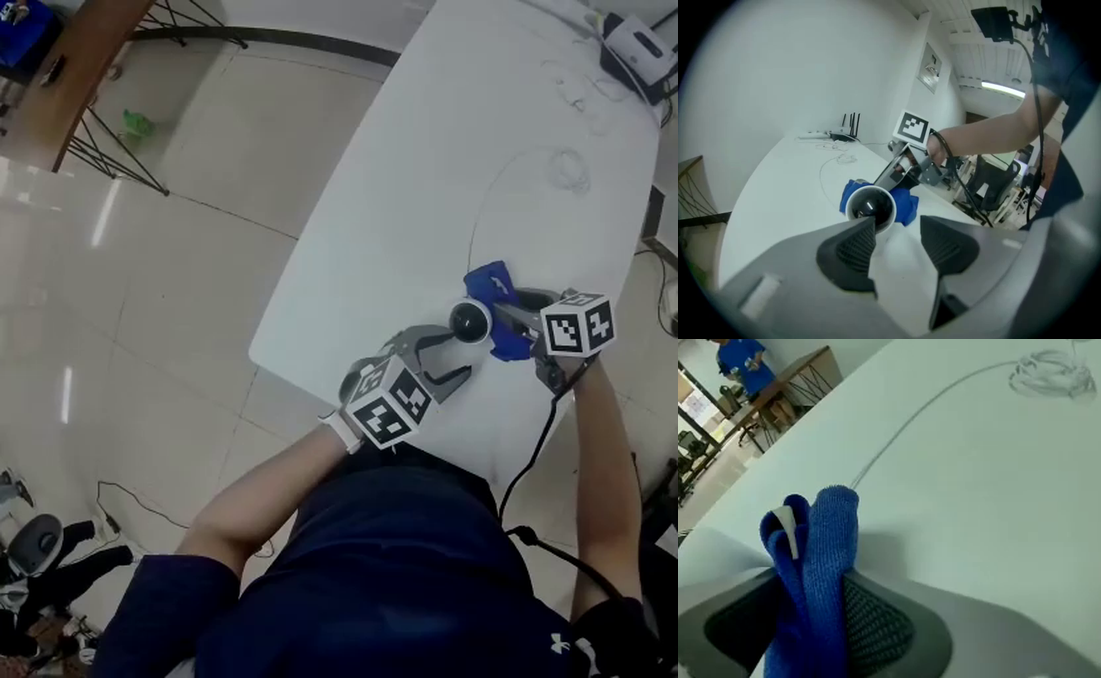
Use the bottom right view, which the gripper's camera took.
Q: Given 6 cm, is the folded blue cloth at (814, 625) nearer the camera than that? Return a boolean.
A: False
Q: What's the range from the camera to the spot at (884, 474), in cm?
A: 19.1
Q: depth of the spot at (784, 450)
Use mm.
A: 305
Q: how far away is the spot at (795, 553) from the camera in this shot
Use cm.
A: 9.4
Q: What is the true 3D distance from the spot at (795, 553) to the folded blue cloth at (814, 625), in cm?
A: 4.1
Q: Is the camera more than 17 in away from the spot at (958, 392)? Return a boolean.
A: False
